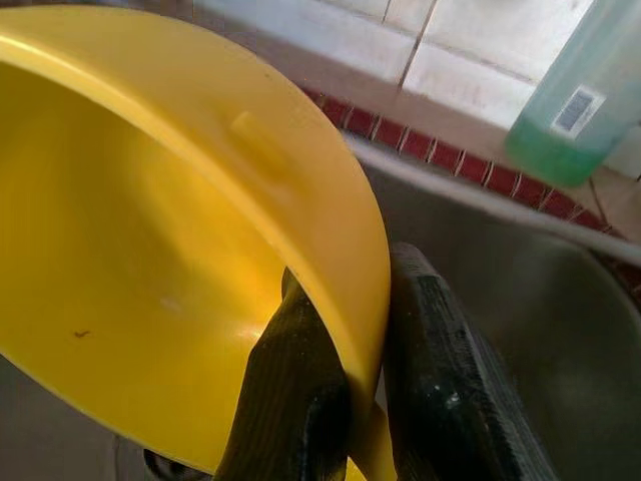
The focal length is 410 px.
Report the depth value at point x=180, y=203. roughly 0.127 m
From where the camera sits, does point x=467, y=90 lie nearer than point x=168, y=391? no
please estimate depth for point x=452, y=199 roughly 0.244 m
